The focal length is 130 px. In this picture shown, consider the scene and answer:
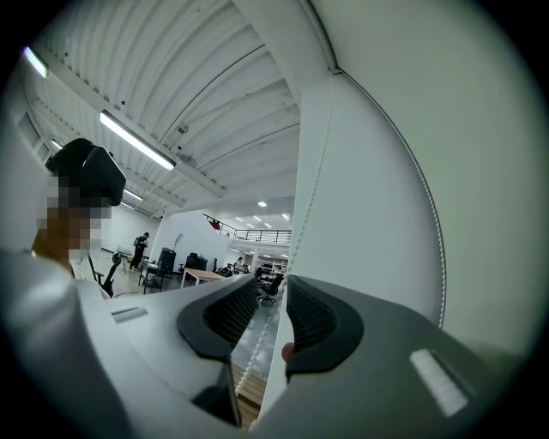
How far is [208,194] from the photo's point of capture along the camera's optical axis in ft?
7.95

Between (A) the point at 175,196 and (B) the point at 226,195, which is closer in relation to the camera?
(B) the point at 226,195

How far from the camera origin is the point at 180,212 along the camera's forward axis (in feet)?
10.36

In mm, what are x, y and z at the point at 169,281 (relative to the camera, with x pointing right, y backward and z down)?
(-3044, -2858, 1984)

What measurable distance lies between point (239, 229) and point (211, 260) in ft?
5.20

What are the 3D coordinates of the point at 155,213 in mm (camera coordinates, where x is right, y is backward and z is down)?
(-4120, -3535, -4)

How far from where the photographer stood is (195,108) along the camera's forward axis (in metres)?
0.90

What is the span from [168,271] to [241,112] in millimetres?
4539

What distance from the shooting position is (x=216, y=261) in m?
4.42

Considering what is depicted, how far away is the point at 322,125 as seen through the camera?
0.914 feet

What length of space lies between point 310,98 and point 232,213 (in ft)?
13.43

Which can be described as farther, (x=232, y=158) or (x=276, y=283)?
(x=276, y=283)

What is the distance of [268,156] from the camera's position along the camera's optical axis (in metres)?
1.43

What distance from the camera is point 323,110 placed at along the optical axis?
30.5cm

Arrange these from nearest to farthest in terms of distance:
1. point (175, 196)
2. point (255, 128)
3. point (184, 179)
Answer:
point (255, 128) → point (184, 179) → point (175, 196)

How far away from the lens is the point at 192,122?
1045mm

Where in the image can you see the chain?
(302, 223)

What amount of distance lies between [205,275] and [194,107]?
3231 mm
